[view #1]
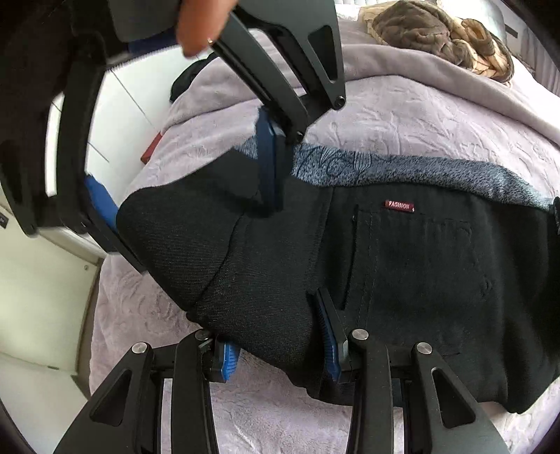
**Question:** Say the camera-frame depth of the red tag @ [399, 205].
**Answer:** It's roughly 159 mm from the lens.

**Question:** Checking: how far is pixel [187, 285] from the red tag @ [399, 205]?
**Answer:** Straight line: 165 mm.

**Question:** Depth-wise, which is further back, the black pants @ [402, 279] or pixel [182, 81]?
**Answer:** Pixel [182, 81] is the farther one.

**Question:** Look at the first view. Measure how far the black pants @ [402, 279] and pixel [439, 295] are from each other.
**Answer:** 33 mm

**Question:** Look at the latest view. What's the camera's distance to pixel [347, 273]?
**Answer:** Looks like 146 mm.

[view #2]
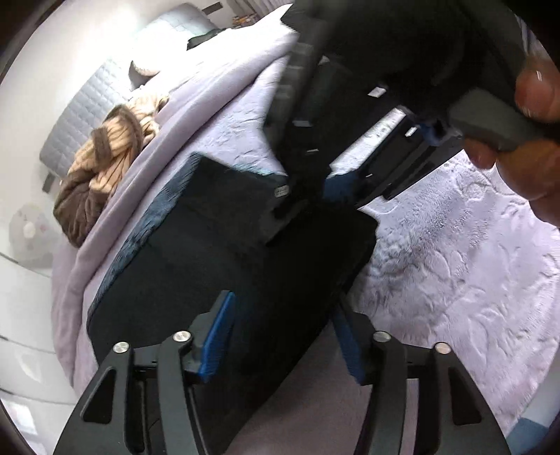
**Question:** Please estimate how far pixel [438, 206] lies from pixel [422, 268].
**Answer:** Best guess: 63 mm.

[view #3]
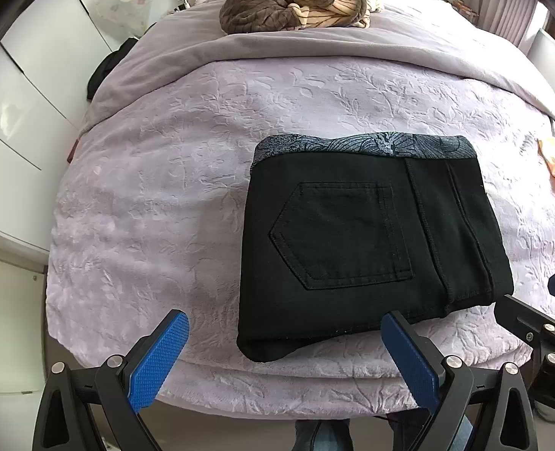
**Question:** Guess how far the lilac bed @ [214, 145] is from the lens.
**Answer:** I'd estimate 273 mm.

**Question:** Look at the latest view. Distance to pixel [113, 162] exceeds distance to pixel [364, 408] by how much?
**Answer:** It's 152 mm deeper.

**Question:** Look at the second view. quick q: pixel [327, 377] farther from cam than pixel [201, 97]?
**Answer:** No

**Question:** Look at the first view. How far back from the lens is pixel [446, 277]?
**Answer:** Estimated at 124 mm.

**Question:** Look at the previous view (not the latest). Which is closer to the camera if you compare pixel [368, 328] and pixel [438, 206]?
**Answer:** It's pixel [368, 328].

